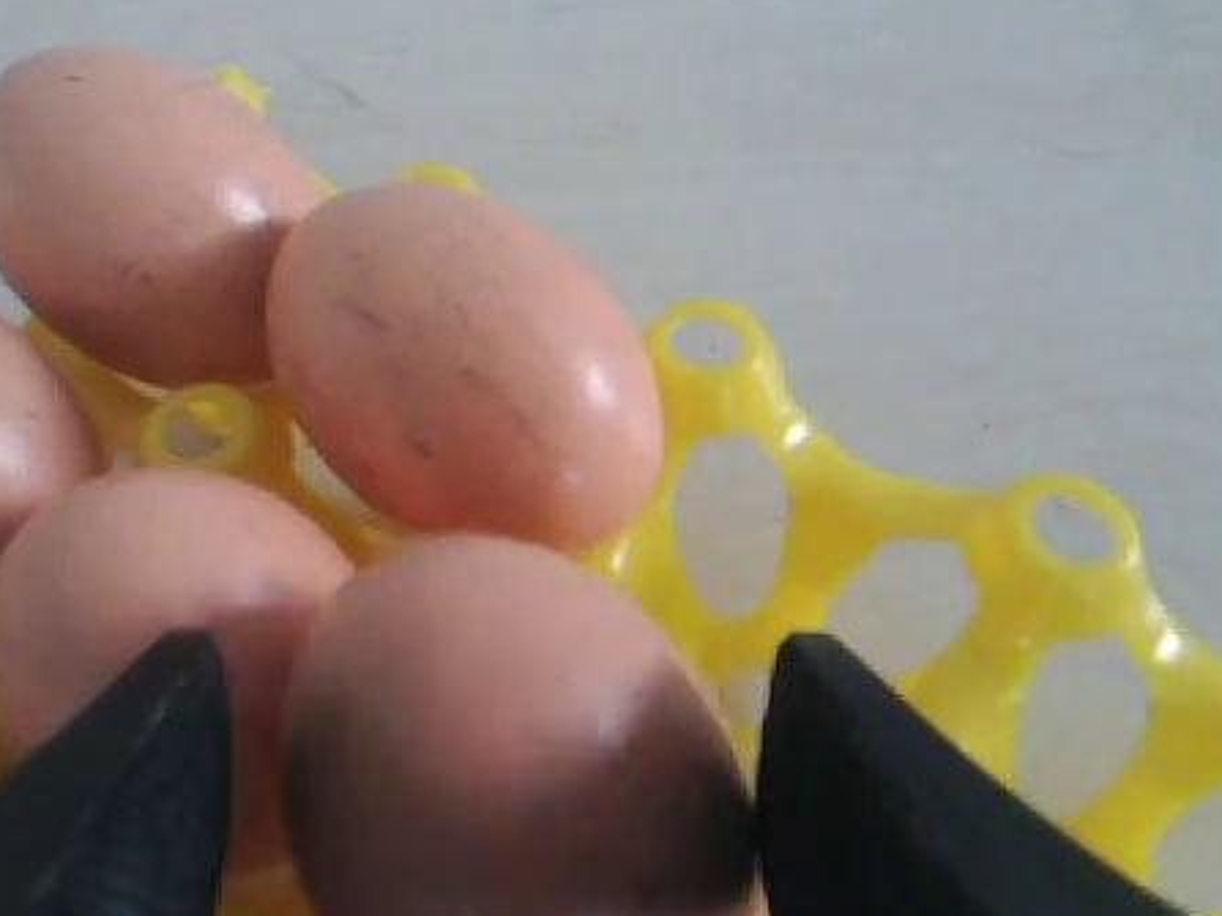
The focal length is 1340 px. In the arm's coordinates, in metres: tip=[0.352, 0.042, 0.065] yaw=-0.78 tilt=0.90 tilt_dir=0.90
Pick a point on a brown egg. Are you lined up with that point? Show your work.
Brown egg: pixel (512, 818)
Spot straight below the gripper: (499, 721)
Gap right in the picture ≈ 0.003 m
Gap up in the picture ≈ -0.010 m
Picture right, in the arm's axes = (cos(yaw), sin(yaw)) = (cos(-0.78), sin(-0.78)) = (0.711, -0.703)
Picture up, in the arm's axes = (-sin(yaw), cos(yaw)) = (0.703, 0.711)
Move = gap right × picture right + gap up × picture up = 0.003 × (0.711, -0.703) + (-0.010) × (0.703, 0.711) = (-0.005, -0.009) m
Goal = tip + move = (0.352, 0.042) + (-0.005, -0.009) = (0.347, 0.033) m
Distance to move = √((-0.005)² + (-0.009)²) = 0.010 m
Lined up (within 0.02 m)? 0.010 < 0.02, so yes
